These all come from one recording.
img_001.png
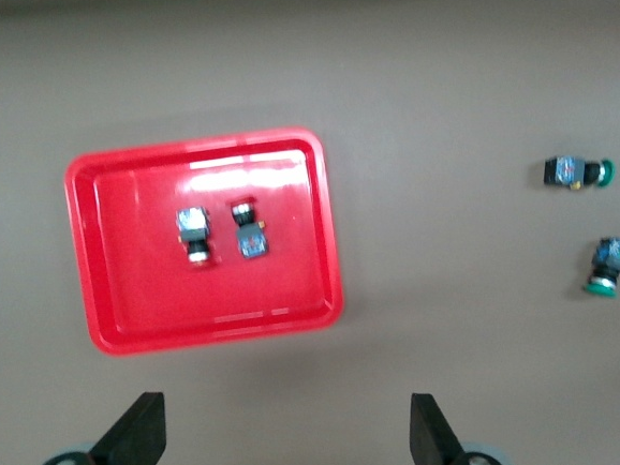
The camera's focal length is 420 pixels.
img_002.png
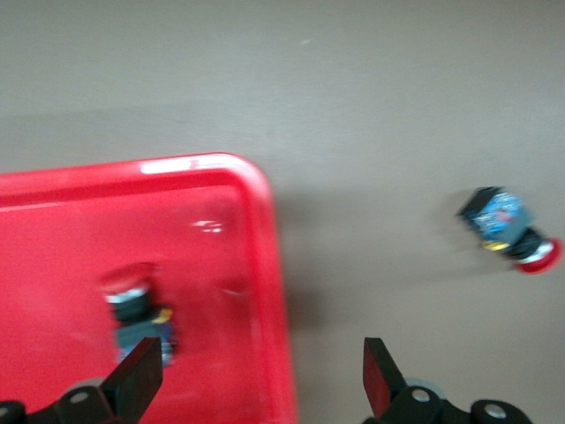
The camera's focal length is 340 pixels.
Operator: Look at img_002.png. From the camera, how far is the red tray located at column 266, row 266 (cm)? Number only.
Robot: 25.4
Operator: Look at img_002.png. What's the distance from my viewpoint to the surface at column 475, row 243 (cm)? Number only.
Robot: 29.9
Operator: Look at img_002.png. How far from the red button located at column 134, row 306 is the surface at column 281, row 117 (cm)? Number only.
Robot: 17.9
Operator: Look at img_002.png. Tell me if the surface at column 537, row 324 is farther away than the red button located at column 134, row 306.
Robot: Yes
